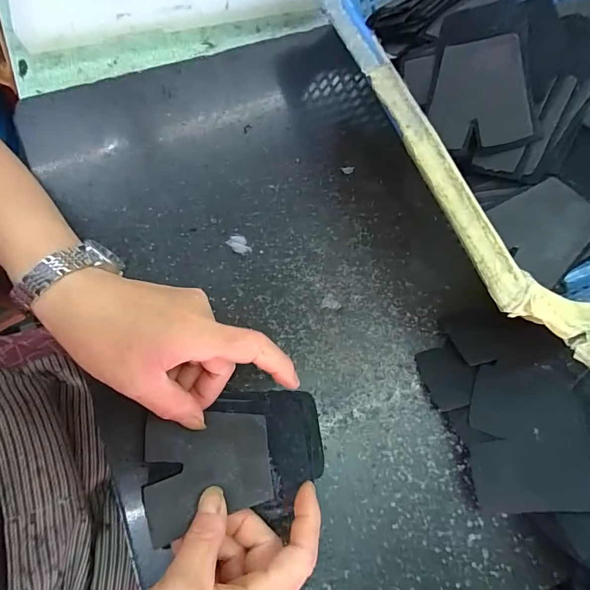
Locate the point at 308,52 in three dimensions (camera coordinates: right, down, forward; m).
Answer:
(0.012, -0.226, 0.359)

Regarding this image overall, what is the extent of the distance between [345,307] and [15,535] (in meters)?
0.279

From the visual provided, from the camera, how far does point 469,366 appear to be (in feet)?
0.893

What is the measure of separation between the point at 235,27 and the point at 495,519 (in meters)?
0.495

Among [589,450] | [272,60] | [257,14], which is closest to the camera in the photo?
[589,450]

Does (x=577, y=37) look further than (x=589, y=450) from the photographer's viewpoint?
Yes

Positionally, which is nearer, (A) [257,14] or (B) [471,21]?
(B) [471,21]

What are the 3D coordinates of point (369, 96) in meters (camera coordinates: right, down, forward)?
(0.068, -0.181, 0.350)

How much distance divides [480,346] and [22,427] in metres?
0.354

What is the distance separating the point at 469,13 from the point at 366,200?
154 mm

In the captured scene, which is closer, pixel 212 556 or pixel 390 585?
pixel 212 556

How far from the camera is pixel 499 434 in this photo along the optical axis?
9.96 inches

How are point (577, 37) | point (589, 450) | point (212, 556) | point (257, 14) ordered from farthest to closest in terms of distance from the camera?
point (257, 14)
point (577, 37)
point (589, 450)
point (212, 556)

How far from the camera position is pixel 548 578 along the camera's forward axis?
252 mm

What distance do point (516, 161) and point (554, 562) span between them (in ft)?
0.940

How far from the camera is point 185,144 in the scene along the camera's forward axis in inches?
12.92

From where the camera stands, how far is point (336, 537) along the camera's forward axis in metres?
0.250

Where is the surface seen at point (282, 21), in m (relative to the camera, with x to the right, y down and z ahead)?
(-0.013, -0.288, 0.405)

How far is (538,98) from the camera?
0.965 feet

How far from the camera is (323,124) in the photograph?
0.340 metres

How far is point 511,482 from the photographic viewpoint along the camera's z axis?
24.7 centimetres

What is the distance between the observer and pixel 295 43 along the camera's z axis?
1.198ft

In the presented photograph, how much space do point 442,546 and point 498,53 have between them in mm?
353
